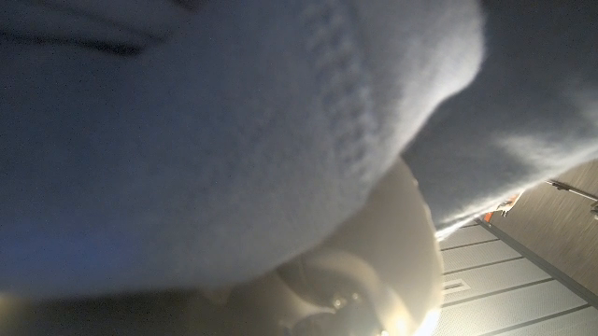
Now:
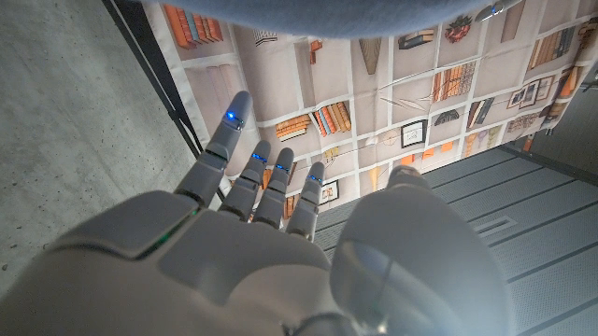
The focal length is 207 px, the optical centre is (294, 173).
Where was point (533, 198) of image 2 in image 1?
[486, 266]
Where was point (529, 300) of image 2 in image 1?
out of view
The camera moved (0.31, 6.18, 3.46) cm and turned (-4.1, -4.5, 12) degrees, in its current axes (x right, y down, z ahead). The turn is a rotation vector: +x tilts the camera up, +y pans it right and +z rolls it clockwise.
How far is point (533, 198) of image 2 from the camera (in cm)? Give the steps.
Match in image 1: (486, 266)
Lens distortion: small, but non-square pixels can throw off triangulation
Estimated depth ~ 156.1 cm
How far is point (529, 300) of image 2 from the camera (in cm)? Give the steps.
Match in image 1: out of view, so can't triangulate
Estimated depth ~ 113.4 cm
